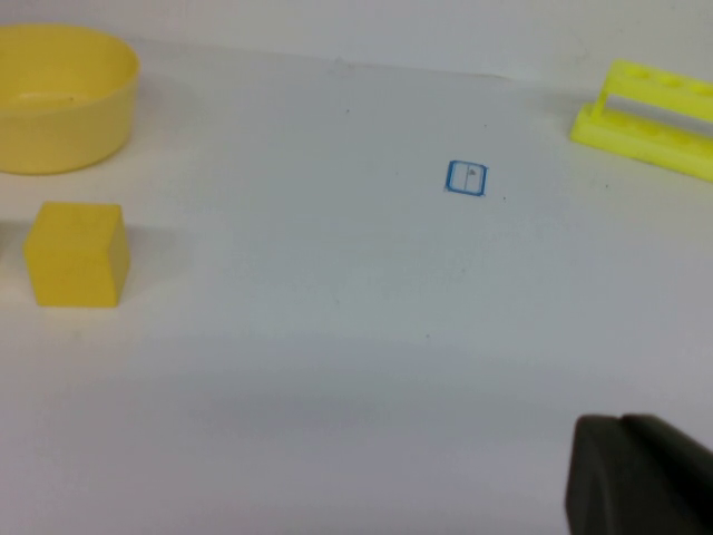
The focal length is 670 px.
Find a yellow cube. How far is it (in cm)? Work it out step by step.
Location: (76, 255)
Opposite edges: (25, 254), (129, 254)
Size in the image = 129 - 25 = 104 px
Actual size: about 5.1 cm
Depth = focal length * actual size / size in the image = 670 * 5.1 / 104 = 32.9 cm
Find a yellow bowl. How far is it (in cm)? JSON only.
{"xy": [55, 112], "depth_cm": 37.1}
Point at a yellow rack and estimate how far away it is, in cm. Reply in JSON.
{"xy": [652, 116], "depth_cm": 51.9}
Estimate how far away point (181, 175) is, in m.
0.42
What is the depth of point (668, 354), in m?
0.34
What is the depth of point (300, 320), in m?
0.34
